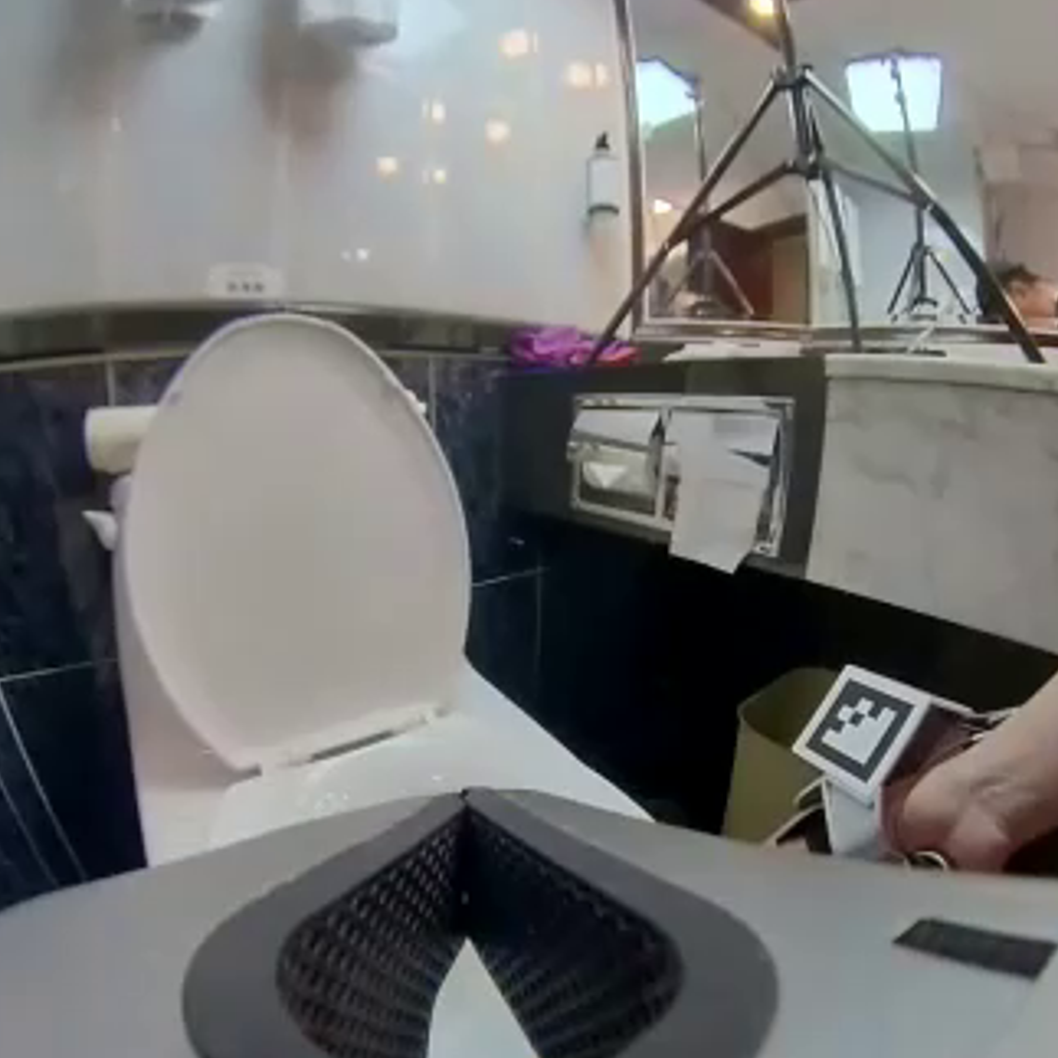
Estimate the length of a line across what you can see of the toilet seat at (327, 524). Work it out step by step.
Real size: about 35.0 cm
Edges: (125, 589), (453, 484)
Apparent size = sqrt((453 - 125)^2 + (589 - 484)^2) = 344 px
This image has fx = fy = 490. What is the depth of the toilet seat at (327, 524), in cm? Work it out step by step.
Distance from the camera = focal length * real size / apparent size = 490 * 35.0 / 344 = 49.9 cm
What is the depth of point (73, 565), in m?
0.56
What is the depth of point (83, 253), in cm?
47.6
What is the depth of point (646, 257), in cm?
92.6
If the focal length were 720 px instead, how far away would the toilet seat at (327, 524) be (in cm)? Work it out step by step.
Distance from the camera = focal length * real size / apparent size = 720 * 35.0 / 344 = 73.3 cm
